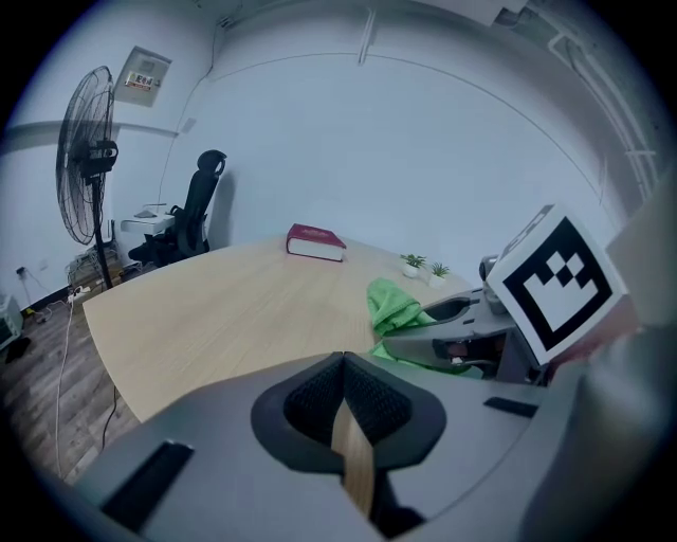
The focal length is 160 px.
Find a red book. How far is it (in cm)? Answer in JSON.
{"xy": [311, 241], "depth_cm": 44.7}
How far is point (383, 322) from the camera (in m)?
0.16
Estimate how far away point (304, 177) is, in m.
0.97
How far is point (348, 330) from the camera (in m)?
0.22
